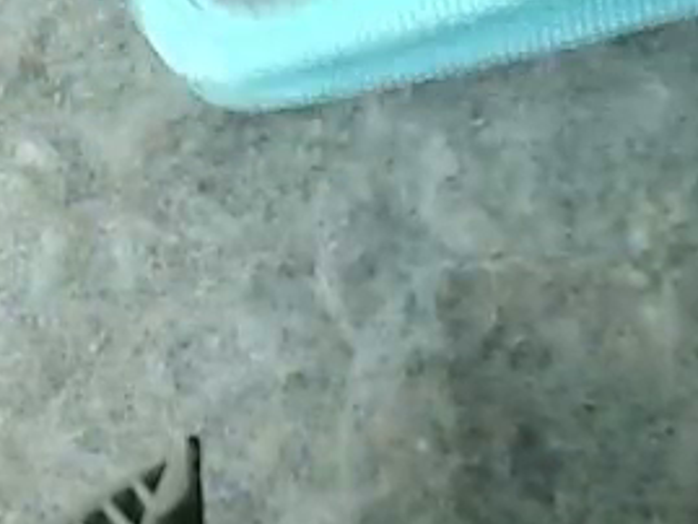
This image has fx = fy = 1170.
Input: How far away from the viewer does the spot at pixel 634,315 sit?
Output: about 145 mm
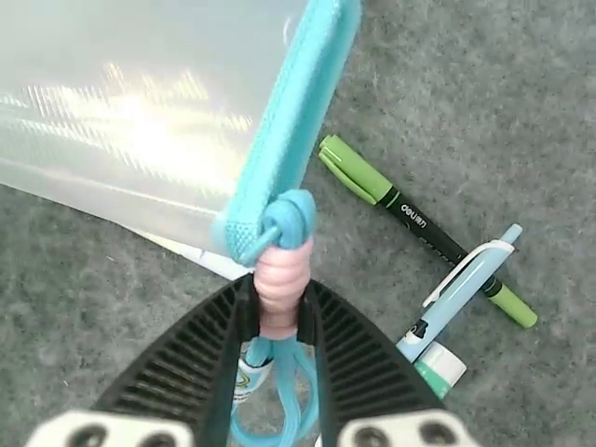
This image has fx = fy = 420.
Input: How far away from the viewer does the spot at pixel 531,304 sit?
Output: about 221 mm
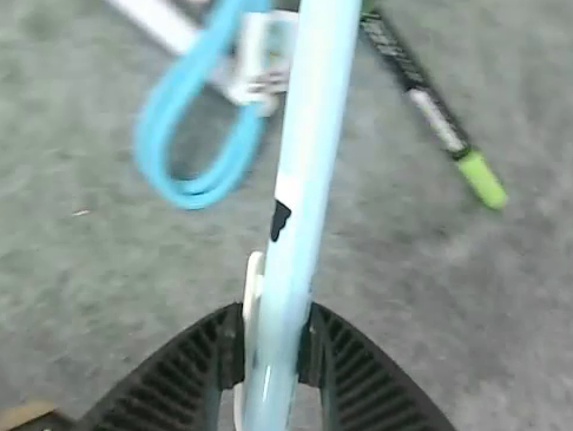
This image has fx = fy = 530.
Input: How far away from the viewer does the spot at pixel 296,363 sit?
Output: about 128 mm
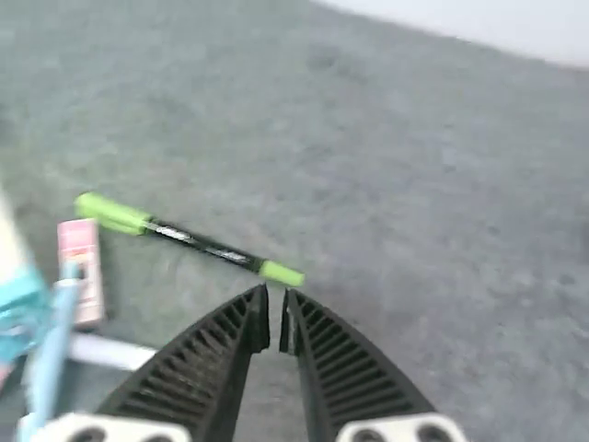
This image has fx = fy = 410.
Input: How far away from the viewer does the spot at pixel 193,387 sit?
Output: about 87 mm
